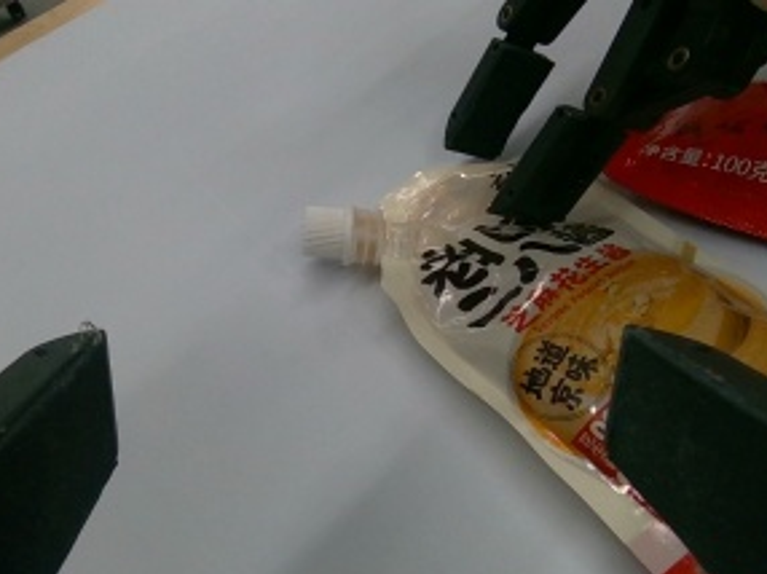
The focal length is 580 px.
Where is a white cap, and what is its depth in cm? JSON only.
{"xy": [341, 229], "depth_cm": 19.3}
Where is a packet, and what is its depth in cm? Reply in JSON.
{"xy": [518, 299], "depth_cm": 17.2}
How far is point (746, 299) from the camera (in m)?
0.161
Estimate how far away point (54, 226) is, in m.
0.256
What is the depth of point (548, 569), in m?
0.141
